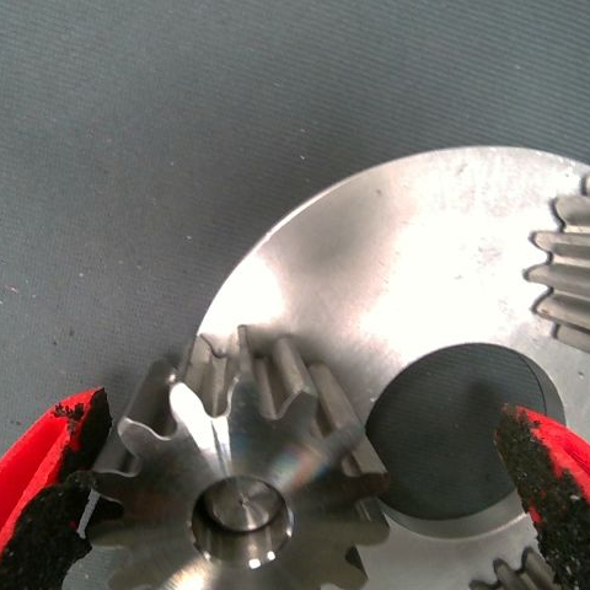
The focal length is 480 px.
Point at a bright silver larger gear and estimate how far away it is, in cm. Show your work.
Position in the image: (258, 478)
Endpoints: (100, 459), (377, 459)
Apparent span = 377 - 100 = 277 px
True span ≈ 4.5 cm
Distance from the camera = focal length * true span / apparent span = 480 * 4.5 / 277 = 7.8 cm
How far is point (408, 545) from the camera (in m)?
0.12
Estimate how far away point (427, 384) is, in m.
0.12
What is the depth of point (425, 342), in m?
0.11
